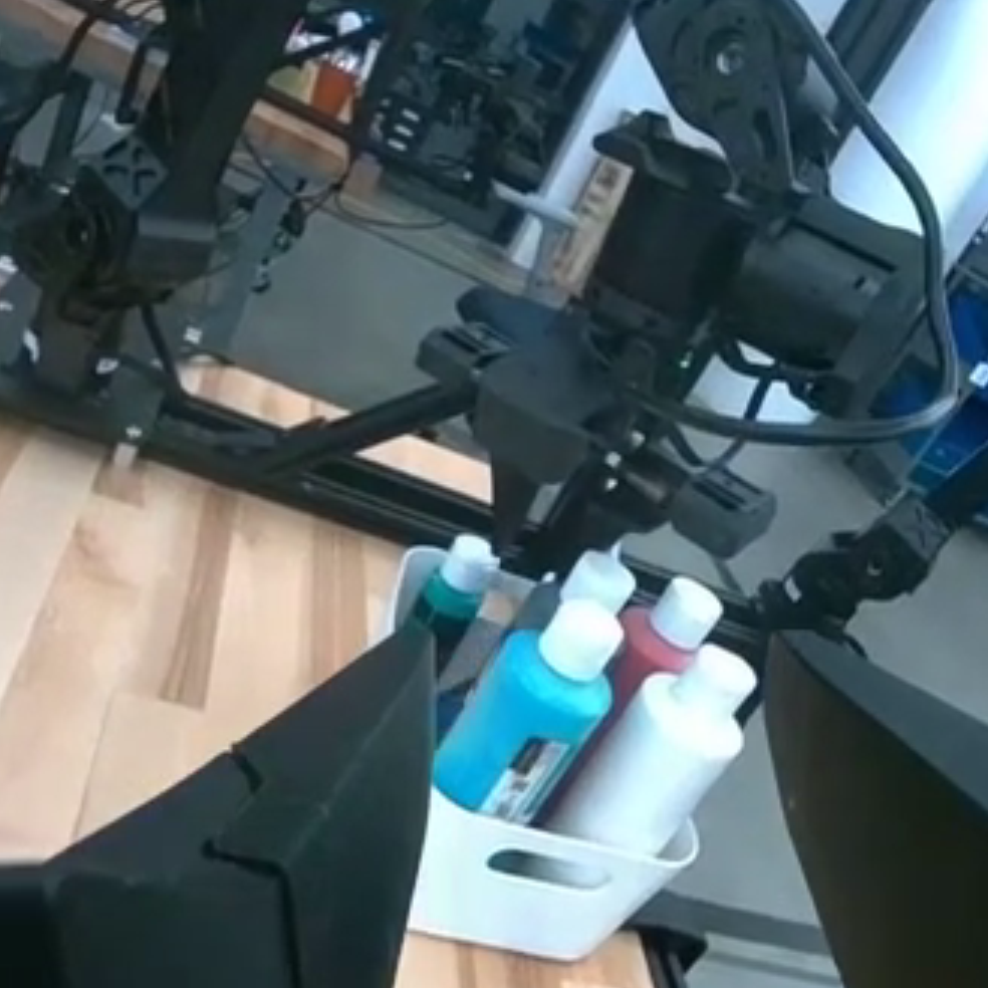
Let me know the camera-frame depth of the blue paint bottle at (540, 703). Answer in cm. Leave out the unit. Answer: 37.9
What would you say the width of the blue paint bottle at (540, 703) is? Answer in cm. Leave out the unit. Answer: 4.6
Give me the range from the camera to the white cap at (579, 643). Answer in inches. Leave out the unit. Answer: 15.1
